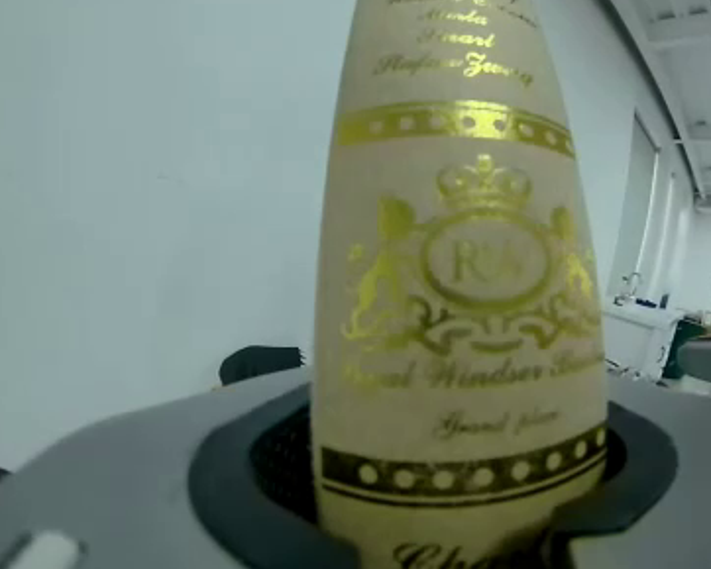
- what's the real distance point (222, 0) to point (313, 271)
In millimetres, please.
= 712
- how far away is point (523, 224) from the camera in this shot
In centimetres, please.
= 5.3
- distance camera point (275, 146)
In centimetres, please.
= 67.2
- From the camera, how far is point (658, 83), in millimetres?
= 1198
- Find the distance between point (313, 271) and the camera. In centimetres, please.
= 79.9
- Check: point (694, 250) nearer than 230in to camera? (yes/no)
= yes
